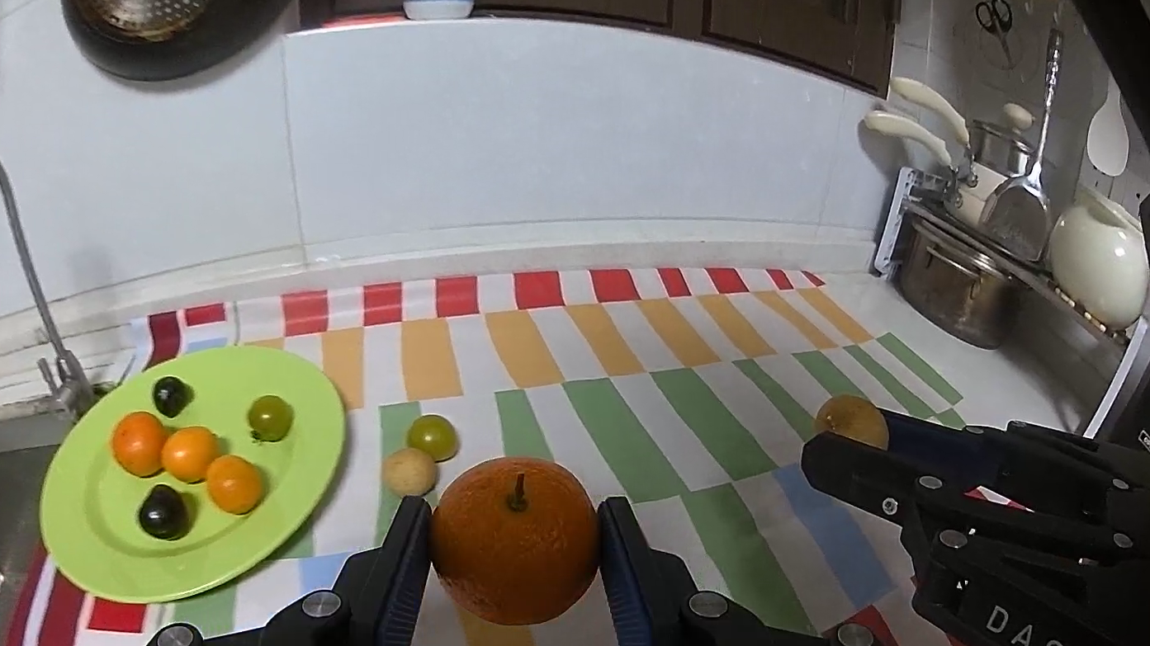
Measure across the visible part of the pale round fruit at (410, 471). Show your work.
Physical size: about 2.9 cm
Endpoints: (382, 471), (437, 471)
Size in pixels = 437 - 382 = 55 px
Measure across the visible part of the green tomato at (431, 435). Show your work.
Physical size: about 2.9 cm
Endpoints: (412, 424), (457, 449)
Size in pixels = sqrt((457 - 412)^2 + (449 - 424)^2) = 51 px
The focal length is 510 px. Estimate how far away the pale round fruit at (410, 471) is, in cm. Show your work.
Depth = focal length * physical size / size in pixels = 510 * 2.9 / 55 = 26.9 cm
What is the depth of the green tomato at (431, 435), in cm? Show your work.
Depth = focal length * physical size / size in pixels = 510 * 2.9 / 51 = 29.0 cm
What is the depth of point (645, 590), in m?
0.081
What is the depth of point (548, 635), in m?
0.205
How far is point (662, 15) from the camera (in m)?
0.408
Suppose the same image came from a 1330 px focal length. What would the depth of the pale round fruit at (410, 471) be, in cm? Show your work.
Depth = focal length * physical size / size in pixels = 1330 * 2.9 / 55 = 70.1 cm
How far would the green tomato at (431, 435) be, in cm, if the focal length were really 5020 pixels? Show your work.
Depth = focal length * physical size / size in pixels = 5020 * 2.9 / 51 = 285.5 cm
